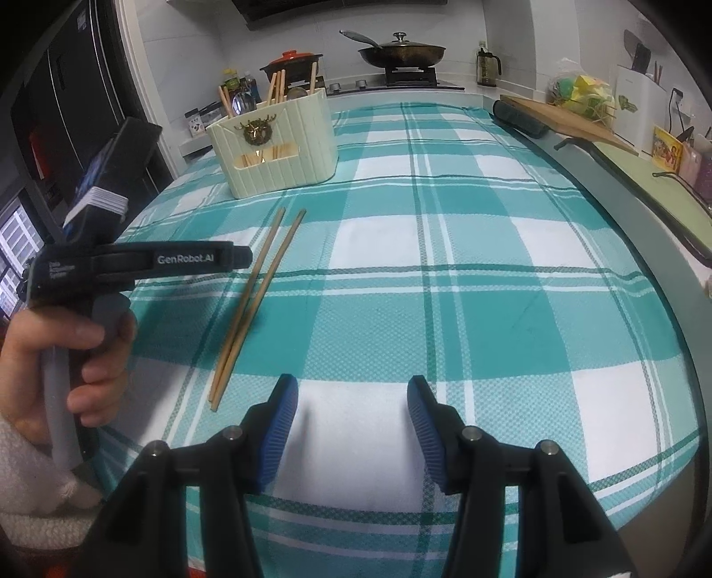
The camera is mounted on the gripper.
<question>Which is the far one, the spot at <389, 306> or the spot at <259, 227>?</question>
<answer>the spot at <259, 227></answer>
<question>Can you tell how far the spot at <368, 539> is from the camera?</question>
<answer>approximately 10 cm</answer>
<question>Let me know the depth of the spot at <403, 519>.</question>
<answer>approximately 10 cm</answer>
